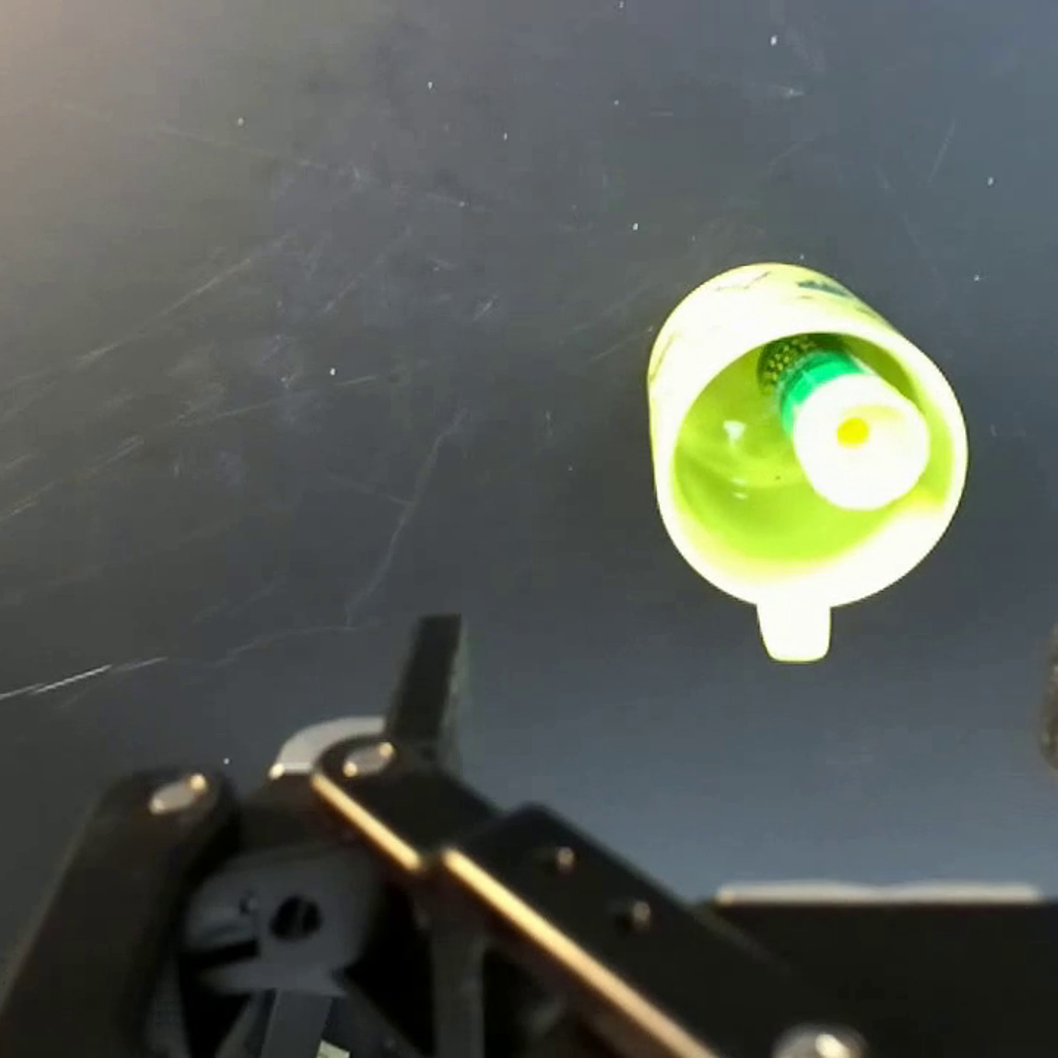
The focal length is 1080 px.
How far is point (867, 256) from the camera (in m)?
0.37
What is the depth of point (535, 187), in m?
0.36
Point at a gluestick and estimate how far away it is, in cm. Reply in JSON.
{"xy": [858, 438], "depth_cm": 27.5}
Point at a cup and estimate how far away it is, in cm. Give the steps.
Pixel: (709, 324)
Edges: (678, 552), (900, 333)
Size in pixels = √((900 − 678)² + (552 − 333)²) = 312 px
Actual size ≈ 8.7 cm
Depth = focal length × actual size ÷ size in pixels = 1080 × 8.7 ÷ 312 = 30.1 cm
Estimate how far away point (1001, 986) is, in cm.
8.6
